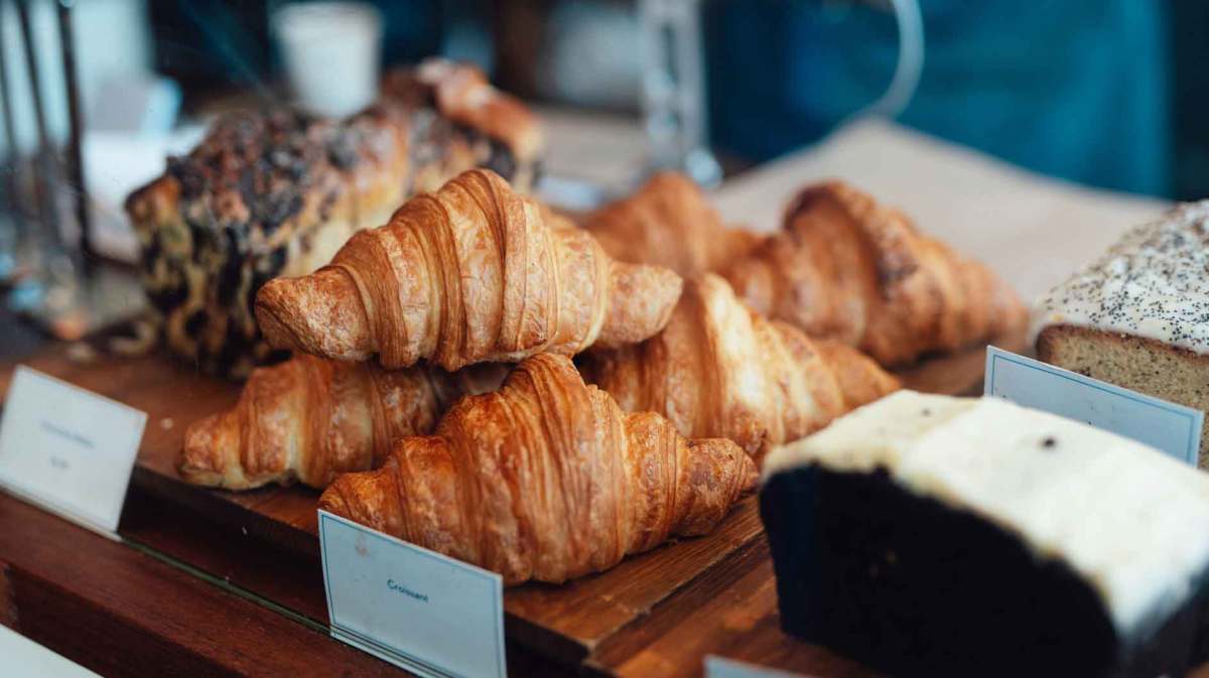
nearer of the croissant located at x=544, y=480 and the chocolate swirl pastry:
The croissant.
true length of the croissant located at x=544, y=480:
15.3cm.
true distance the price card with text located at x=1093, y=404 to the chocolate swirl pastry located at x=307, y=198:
36.1cm.
